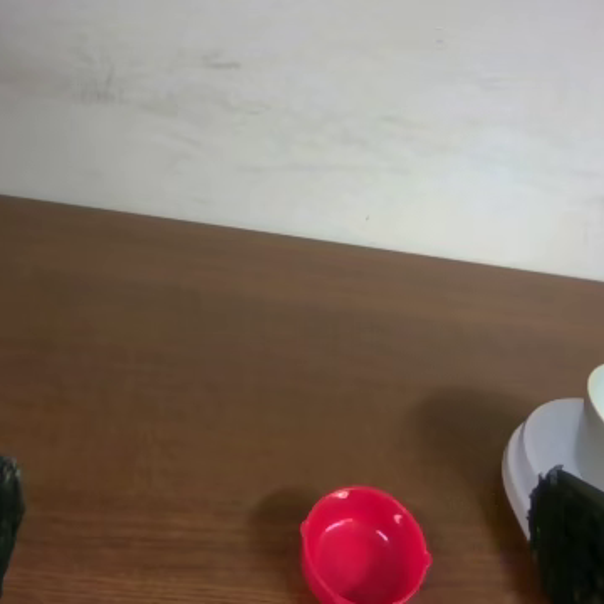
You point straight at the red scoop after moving 4.0 cm right and 16.4 cm down.
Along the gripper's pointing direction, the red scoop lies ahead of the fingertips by 12.1 cm.
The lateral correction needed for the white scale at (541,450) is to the right.
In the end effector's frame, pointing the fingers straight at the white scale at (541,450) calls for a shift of 15.2 cm right and 14.8 cm down.
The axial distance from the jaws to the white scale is 18.1 cm.
